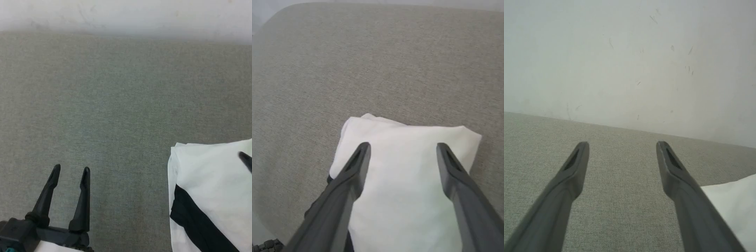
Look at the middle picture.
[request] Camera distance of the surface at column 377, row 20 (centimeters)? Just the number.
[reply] 35.6
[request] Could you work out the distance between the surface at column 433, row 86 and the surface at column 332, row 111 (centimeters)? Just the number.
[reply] 15.4
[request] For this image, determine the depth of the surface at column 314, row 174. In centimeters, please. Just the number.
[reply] 25.3
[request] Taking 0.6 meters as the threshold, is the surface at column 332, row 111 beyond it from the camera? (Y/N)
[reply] N
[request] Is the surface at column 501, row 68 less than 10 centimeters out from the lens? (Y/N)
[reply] N
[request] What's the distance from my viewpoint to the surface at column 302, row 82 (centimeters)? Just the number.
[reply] 32.8
